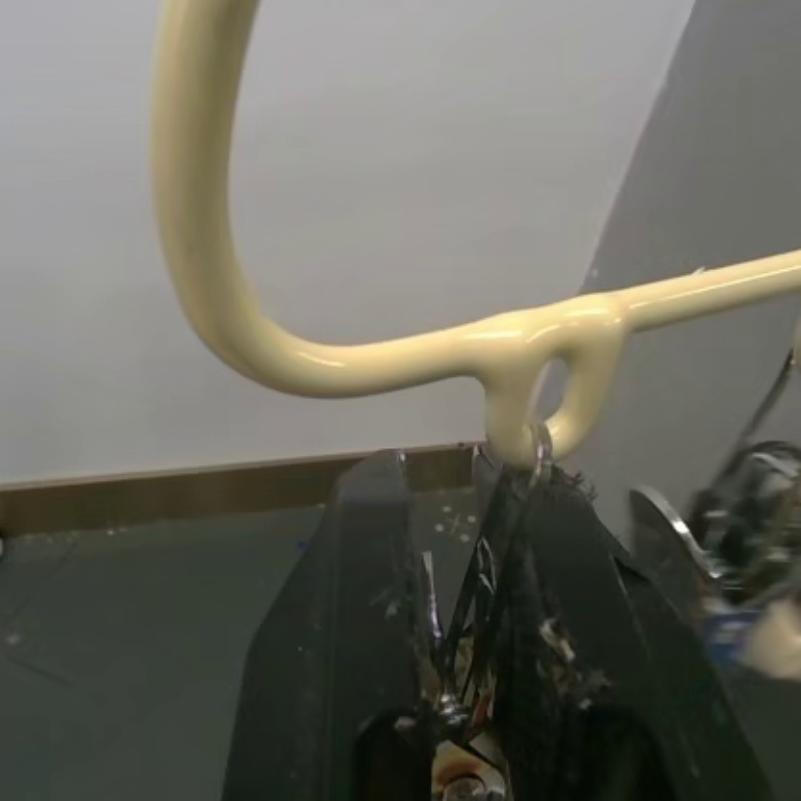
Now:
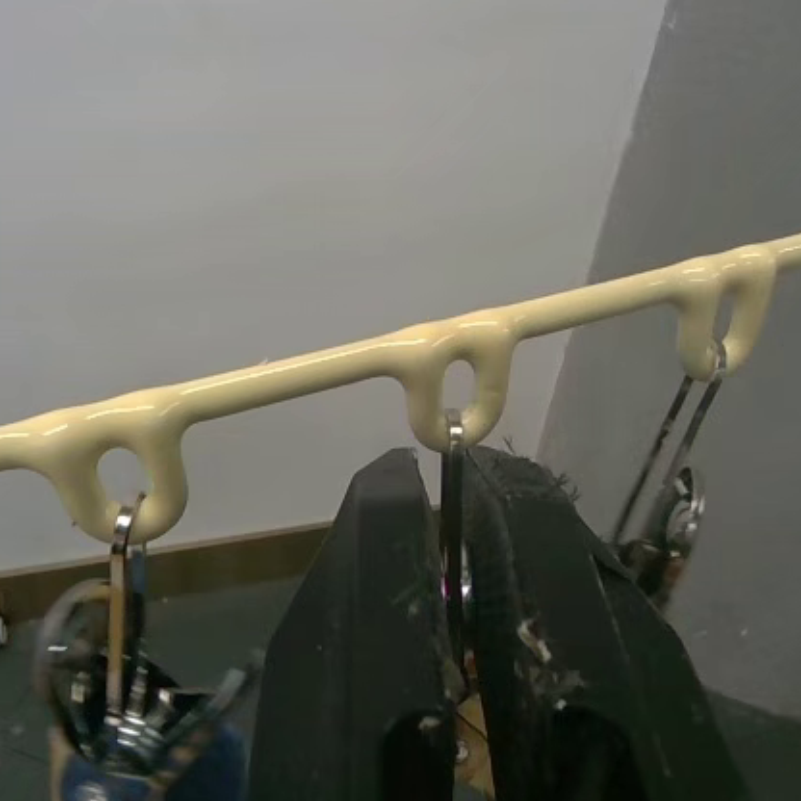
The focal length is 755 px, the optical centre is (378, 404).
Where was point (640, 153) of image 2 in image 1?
[671, 102]
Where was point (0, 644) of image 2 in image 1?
out of view
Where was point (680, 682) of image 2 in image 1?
on the gripper
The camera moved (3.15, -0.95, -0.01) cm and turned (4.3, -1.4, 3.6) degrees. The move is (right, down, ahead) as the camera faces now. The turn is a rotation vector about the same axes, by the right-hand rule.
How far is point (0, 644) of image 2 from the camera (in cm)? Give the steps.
Match in image 1: out of view, so can't triangulate
Estimated depth ~ 95.6 cm
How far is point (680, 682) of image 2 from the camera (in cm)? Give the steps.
Match in image 1: it moves with the camera, so can't triangulate
Estimated depth ~ 6.2 cm
